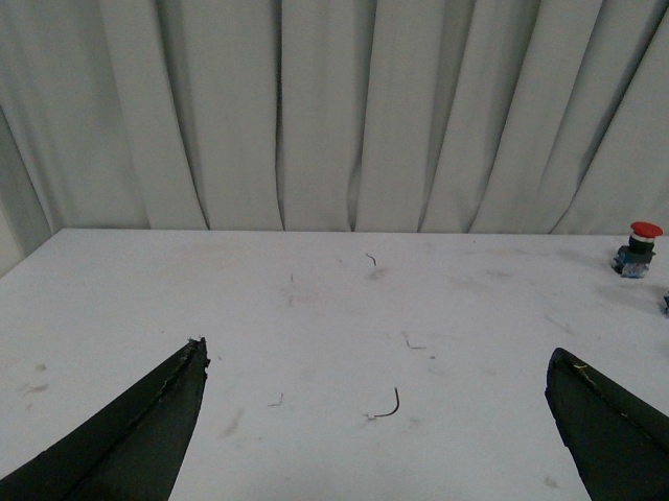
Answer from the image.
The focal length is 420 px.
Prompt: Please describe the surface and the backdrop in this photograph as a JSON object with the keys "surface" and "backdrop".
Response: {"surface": "white tabletop with scuffs and dark marks", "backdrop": "pale grey curtain hanging in vertical folds"}

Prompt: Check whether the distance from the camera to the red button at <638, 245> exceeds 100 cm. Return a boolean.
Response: False

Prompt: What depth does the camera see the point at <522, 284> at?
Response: 58.1 cm.

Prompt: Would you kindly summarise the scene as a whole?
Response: The photograph shows a scuffed white table in front of a pale, pleated curtain, with two dark gripper fingers reaching in from the bottom of the frame. Most of the table is clear, although a push button with a red cap stands near the far right corner. Part of another small object is visible at the right edge of the image.

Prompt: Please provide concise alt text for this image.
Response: Nearly empty white table before a pale curtain

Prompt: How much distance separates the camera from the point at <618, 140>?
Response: 59.8 cm.

